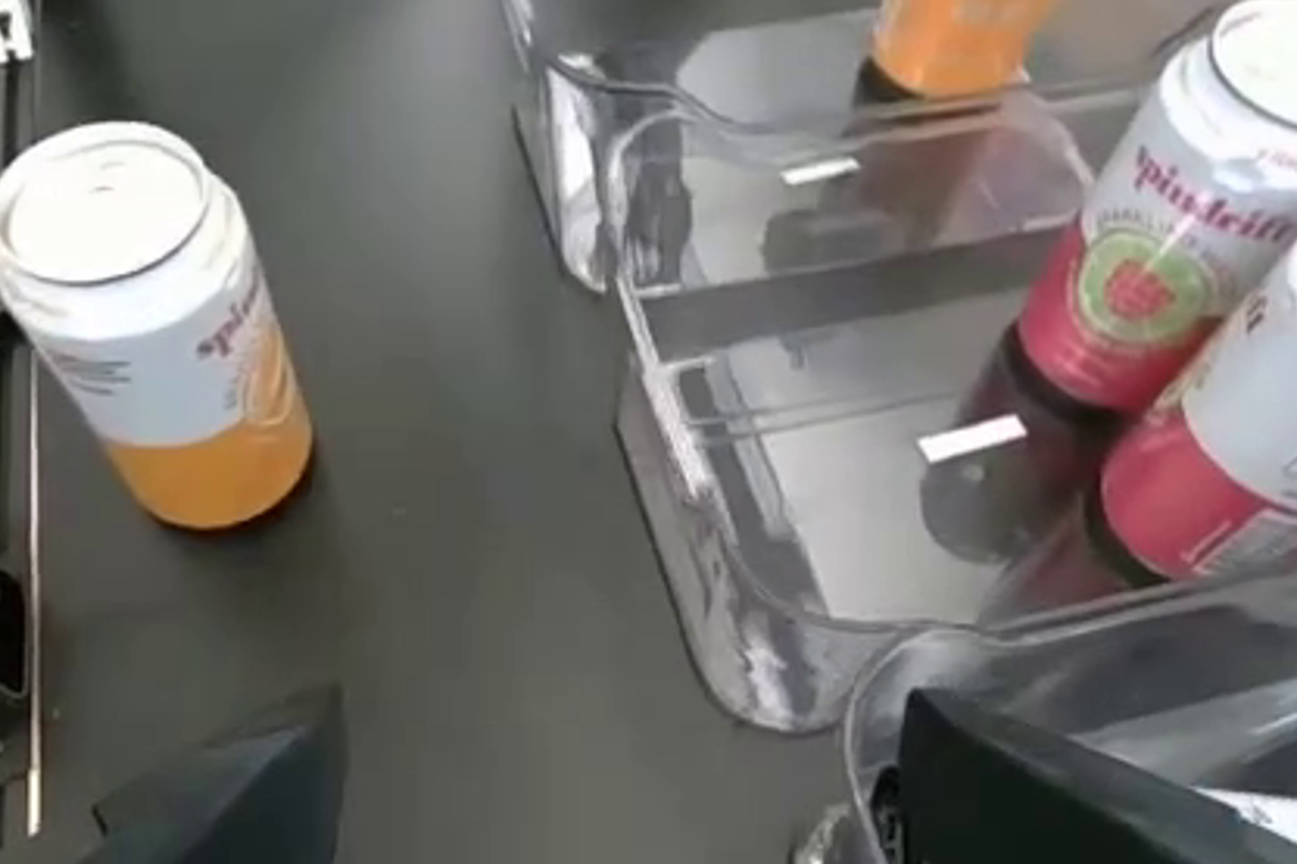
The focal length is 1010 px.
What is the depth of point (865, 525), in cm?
35.3
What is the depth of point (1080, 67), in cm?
46.4
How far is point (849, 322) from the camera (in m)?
0.394
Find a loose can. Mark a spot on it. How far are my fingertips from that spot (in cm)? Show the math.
Where the fingertips would meet: pixel (630, 714), depth ≈ 10.9 cm
Loose can: pixel (148, 322), depth ≈ 25.6 cm
Forward = object depth - fingertip depth = 25.6 - 10.9 = 14.7 cm
Right of the fingertips ≈ -10.8 cm
Down from the fingertips ≈ -7.4 cm
Distance = sqrt(forward^2 + right^2 + down^2) = sqrt(14.7^2 + (-10.8)^2 + (-7.4)^2) = 19.7 cm
